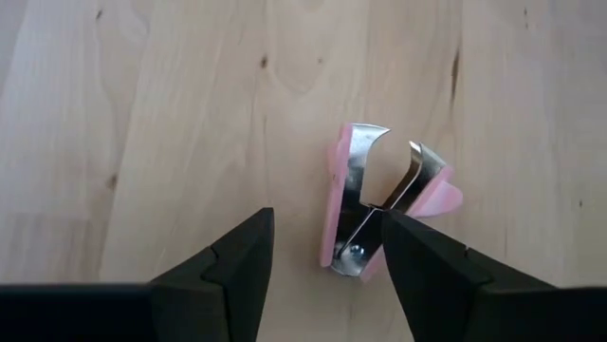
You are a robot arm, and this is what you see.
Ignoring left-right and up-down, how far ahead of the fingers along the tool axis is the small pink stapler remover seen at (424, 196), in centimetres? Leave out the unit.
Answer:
1.5
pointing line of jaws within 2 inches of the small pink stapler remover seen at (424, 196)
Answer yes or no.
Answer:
yes
